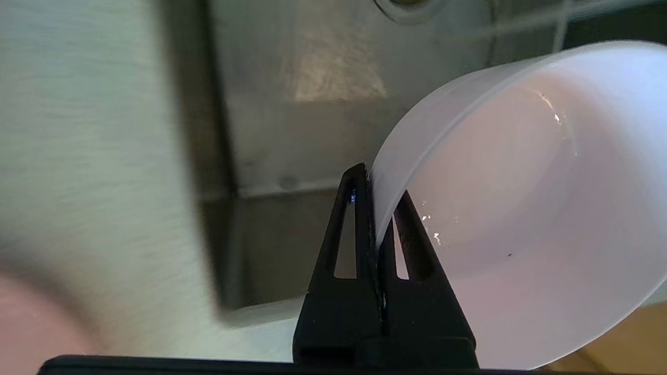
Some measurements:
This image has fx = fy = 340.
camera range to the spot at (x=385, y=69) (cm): 44.4
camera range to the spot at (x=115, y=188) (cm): 21.5
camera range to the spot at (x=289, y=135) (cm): 44.3
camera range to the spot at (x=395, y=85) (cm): 45.7
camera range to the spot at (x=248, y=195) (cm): 45.4
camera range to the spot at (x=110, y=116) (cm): 20.0
